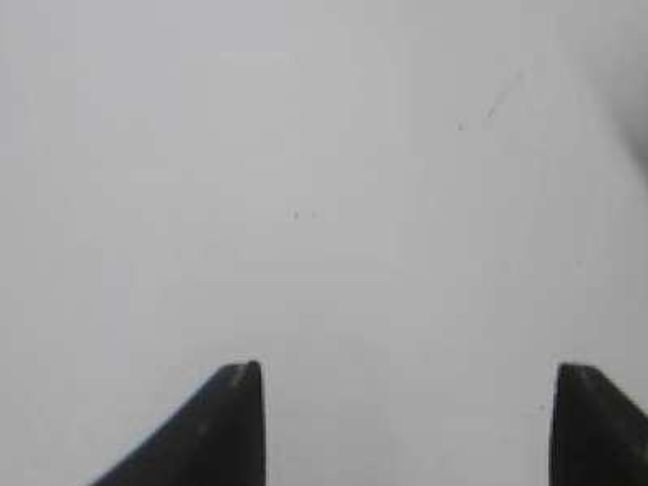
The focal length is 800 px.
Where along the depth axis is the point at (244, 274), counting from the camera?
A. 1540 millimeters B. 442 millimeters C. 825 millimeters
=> B. 442 millimeters
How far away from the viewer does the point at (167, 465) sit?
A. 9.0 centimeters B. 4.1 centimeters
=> A. 9.0 centimeters
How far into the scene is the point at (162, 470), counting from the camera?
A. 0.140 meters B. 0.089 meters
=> B. 0.089 meters
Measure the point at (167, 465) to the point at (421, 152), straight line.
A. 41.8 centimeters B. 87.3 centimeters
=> A. 41.8 centimeters
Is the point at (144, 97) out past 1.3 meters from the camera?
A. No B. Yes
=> A. No
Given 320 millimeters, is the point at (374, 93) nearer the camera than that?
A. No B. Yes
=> A. No
